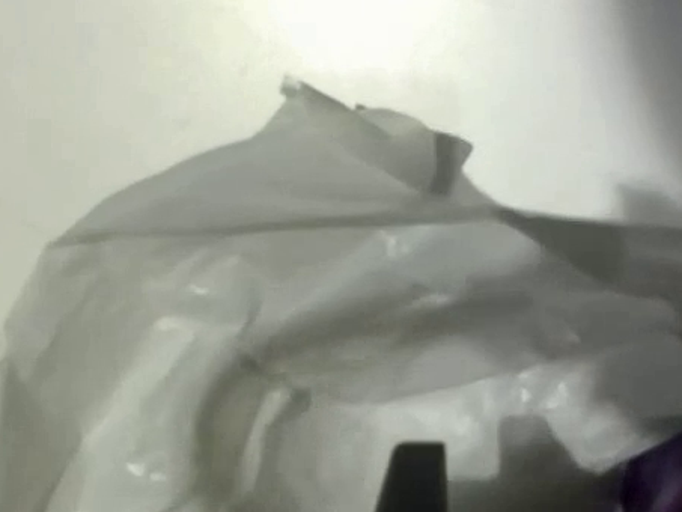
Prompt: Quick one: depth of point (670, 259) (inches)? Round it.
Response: I'd estimate 8 in.

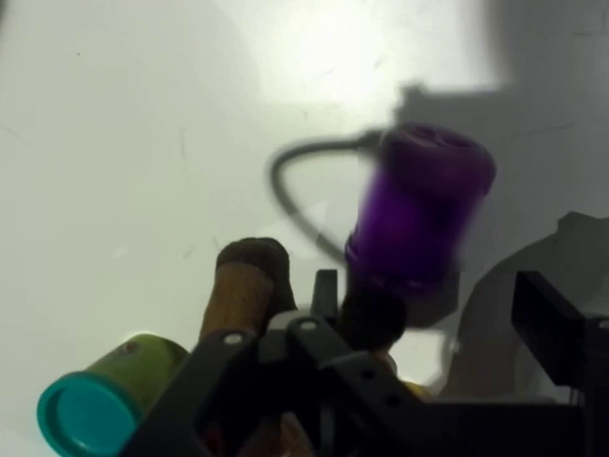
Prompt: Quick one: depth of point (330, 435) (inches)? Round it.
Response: I'd estimate 4 in.

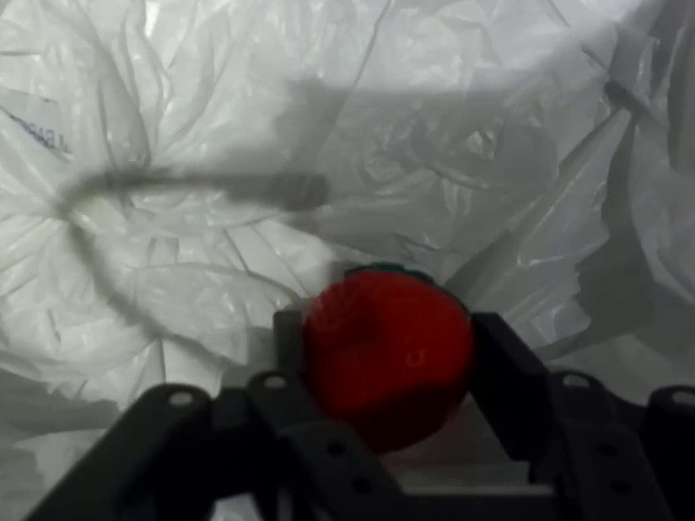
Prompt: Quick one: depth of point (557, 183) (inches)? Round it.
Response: I'd estimate 7 in.

